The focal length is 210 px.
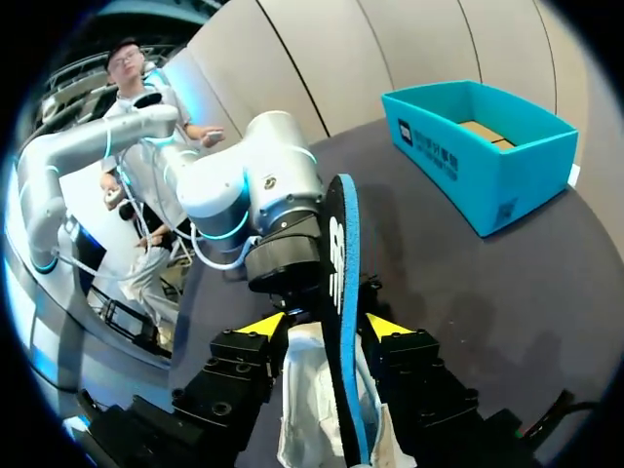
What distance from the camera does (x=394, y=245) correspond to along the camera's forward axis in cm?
29.7

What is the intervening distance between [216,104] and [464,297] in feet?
6.502

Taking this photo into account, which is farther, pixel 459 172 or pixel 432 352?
pixel 459 172

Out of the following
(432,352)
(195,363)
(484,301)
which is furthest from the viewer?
(195,363)

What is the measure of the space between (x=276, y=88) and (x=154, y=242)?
156.2 cm

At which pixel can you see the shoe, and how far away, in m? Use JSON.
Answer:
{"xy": [303, 391], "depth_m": 0.152}

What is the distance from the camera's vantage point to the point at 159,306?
1239 mm

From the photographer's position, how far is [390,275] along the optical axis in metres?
0.269

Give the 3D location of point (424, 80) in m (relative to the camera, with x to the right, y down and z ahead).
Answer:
(0.770, -1.238, 1.095)

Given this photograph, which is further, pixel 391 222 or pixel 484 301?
pixel 391 222

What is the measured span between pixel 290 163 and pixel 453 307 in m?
0.262

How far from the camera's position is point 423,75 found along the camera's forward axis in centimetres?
106.5

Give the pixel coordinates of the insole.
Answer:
(341, 293)

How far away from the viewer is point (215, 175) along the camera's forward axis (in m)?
0.236

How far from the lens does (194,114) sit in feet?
4.209

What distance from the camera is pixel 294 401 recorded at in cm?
13.6

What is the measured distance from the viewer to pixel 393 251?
0.954 feet

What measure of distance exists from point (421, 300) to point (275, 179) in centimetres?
22.6

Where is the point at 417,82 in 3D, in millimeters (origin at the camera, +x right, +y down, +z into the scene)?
(720, -1229, 1131)
